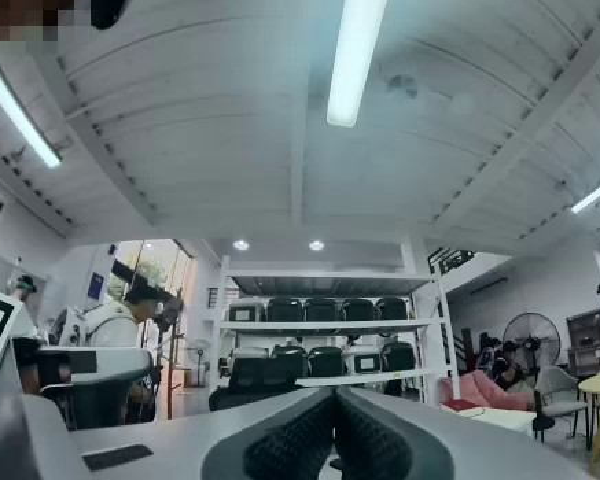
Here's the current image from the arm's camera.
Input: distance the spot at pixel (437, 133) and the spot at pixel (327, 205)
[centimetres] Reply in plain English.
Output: Going straight from the spot at pixel (437, 133) to the spot at pixel (327, 205) covers 157.5cm.
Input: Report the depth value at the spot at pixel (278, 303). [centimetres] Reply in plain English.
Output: The spot at pixel (278, 303) lies at roughly 184.6cm from the camera.
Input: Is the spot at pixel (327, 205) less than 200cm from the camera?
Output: No.
